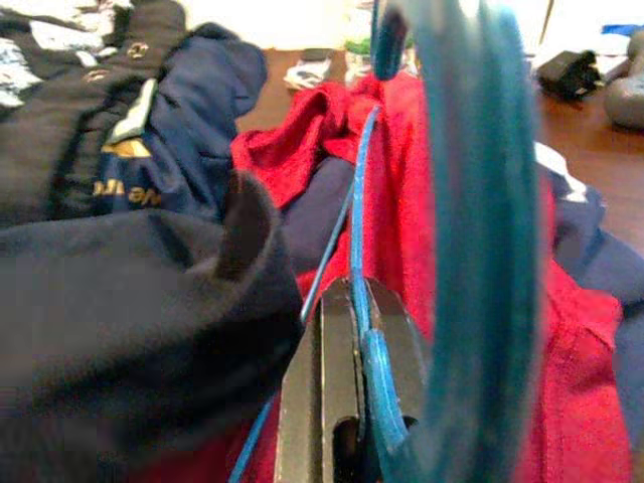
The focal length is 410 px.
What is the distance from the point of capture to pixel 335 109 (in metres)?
0.25

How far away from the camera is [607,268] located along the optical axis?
19.4 centimetres

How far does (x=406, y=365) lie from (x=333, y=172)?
7.01 inches

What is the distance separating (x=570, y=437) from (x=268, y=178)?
19.0 cm

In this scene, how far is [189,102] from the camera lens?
25.3 centimetres

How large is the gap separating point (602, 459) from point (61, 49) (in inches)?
13.04

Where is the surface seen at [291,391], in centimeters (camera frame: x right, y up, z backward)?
(-0.4, -2.3, -6.1)

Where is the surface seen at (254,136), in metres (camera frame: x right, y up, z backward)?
(-0.041, 0.063, -0.258)

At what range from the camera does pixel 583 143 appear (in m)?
0.37

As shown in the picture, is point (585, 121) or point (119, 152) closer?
point (119, 152)

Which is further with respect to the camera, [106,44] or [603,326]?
[106,44]

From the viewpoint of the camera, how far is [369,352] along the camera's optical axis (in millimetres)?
64

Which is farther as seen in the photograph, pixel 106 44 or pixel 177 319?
pixel 106 44

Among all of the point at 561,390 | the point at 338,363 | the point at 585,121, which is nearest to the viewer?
the point at 338,363

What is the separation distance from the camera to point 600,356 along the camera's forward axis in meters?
0.15

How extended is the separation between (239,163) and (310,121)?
5.0 centimetres

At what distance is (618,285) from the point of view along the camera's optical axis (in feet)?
0.62

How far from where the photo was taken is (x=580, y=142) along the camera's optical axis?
0.37 metres

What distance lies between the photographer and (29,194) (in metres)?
0.19

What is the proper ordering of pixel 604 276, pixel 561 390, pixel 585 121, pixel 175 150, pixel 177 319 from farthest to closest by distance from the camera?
pixel 585 121, pixel 175 150, pixel 604 276, pixel 561 390, pixel 177 319

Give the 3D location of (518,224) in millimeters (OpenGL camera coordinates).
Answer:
(16, 1, -32)
